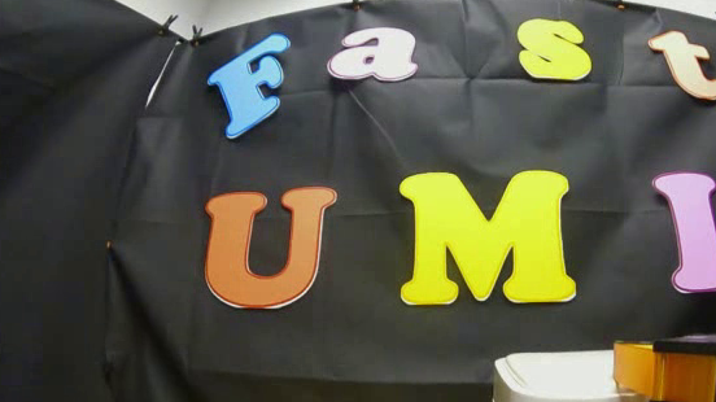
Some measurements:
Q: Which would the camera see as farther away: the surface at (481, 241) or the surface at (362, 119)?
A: surface at (362, 119)
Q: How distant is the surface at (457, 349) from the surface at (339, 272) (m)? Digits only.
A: 0.298
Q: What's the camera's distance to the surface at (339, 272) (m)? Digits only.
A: 0.841
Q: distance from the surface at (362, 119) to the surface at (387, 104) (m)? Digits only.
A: 0.075
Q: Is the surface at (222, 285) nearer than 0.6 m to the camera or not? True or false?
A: False
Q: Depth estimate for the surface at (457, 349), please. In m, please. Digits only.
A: 0.723
